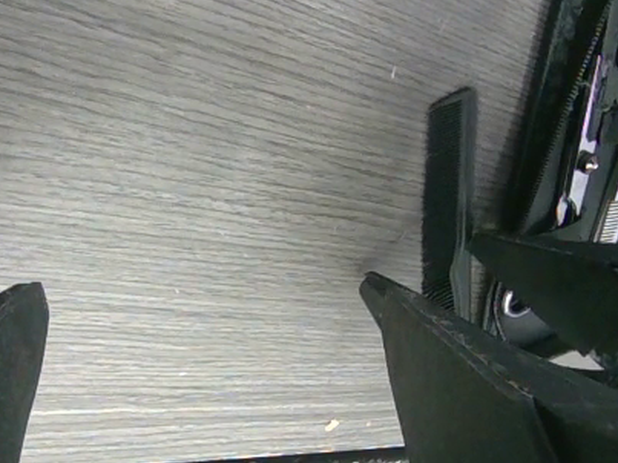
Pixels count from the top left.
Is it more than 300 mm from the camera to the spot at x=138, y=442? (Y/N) N
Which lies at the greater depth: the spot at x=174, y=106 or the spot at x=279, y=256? the spot at x=279, y=256
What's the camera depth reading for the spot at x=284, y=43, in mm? 197 mm
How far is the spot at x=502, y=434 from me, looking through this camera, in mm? 92 mm
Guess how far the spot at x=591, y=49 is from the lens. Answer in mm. 245 mm
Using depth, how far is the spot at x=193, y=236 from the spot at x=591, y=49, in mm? 154 mm
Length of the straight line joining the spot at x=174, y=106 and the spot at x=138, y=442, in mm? 136 mm
